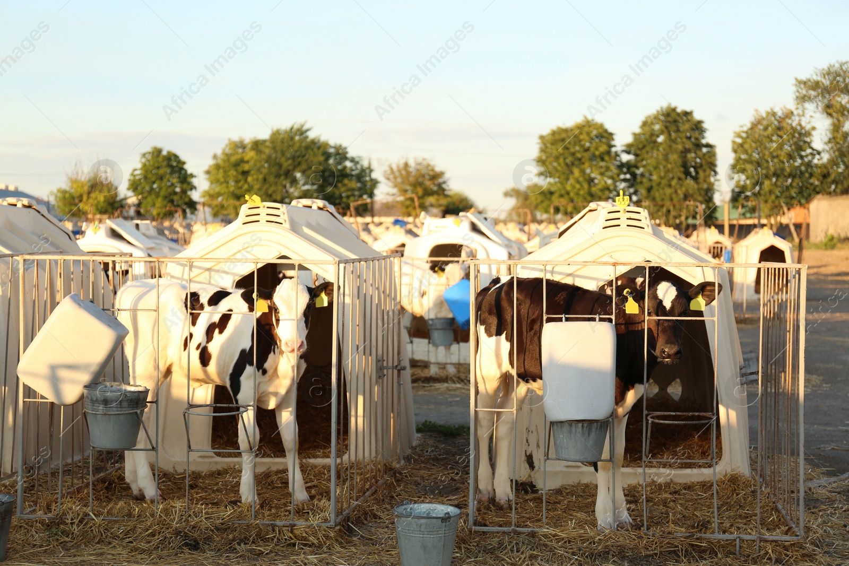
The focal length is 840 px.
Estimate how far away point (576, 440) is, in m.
5.387
